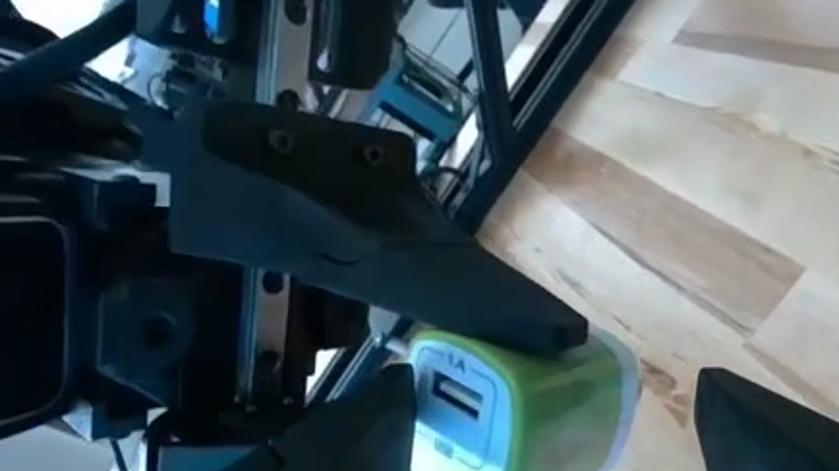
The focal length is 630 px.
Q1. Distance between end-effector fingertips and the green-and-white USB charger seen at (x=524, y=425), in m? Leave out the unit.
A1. 0.016

